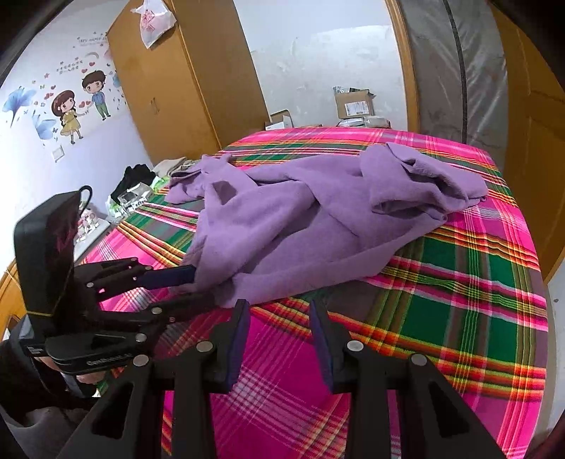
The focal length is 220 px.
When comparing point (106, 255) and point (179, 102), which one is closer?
point (106, 255)

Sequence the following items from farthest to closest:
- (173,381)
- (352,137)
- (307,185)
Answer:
(352,137)
(307,185)
(173,381)

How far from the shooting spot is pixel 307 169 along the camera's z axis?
0.894 feet

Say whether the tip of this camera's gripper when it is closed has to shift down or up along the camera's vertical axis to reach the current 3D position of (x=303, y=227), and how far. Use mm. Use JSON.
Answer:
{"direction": "up", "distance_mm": 58}

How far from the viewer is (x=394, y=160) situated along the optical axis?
0.200m

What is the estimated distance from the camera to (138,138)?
1.286m

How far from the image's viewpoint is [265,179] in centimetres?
32.3

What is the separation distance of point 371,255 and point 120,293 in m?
0.226

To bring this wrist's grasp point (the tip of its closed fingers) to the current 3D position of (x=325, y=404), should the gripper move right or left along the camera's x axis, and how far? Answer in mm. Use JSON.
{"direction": "right", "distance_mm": 28}

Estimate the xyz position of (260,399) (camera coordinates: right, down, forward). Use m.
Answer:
(-0.013, 0.103, 0.122)

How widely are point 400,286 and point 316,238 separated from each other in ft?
0.305

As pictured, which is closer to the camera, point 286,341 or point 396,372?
point 396,372

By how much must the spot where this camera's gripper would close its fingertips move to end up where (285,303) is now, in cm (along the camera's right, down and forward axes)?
(0.4, 1.0, 4.8)

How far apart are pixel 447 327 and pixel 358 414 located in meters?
0.128

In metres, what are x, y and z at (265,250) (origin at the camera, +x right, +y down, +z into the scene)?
(-0.014, 0.002, 0.202)

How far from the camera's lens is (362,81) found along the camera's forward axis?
90.7 centimetres

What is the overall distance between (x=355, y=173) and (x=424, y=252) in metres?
0.134

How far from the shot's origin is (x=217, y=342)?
8.4 centimetres

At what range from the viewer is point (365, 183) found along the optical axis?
225mm

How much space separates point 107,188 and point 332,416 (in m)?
1.766

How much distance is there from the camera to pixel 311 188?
0.243 meters

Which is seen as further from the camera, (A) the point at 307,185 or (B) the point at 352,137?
(B) the point at 352,137

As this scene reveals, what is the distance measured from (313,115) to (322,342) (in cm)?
146.6

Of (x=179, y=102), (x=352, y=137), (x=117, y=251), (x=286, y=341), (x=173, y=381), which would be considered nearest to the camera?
(x=173, y=381)

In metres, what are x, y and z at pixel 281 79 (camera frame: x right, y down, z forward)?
(0.010, -1.114, 1.118)

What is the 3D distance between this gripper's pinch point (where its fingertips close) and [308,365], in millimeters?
49

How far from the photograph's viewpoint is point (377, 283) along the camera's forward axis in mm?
168
